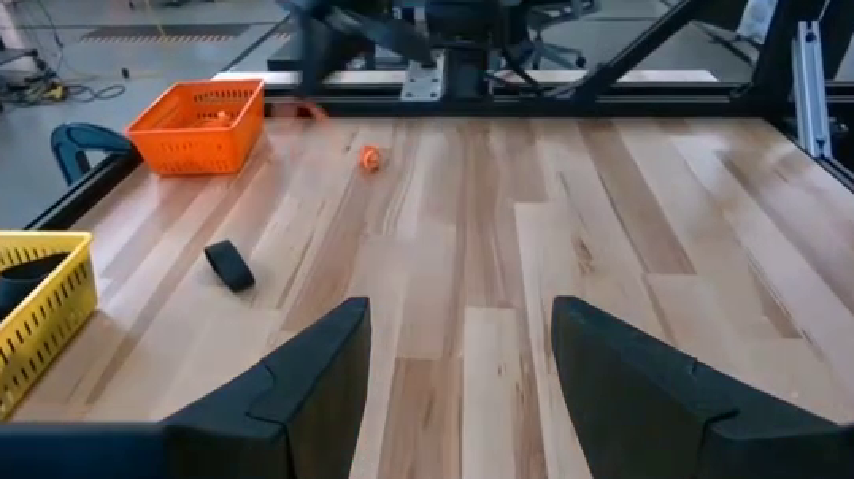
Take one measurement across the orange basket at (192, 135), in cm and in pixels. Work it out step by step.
True size ≈ 13.5 cm
Edges: (129, 126), (261, 126)
Size in the image = 261 − 129 = 132 px
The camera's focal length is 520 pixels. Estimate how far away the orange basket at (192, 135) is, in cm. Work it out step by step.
Distance = focal length × true size / size in the image = 520 × 13.5 / 132 = 53.2 cm
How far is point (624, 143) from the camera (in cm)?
57.2
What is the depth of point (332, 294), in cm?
38.3
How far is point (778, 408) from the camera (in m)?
0.06
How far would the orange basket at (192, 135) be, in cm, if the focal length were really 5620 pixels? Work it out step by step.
Distance = focal length × true size / size in the image = 5620 × 13.5 / 132 = 574.8 cm
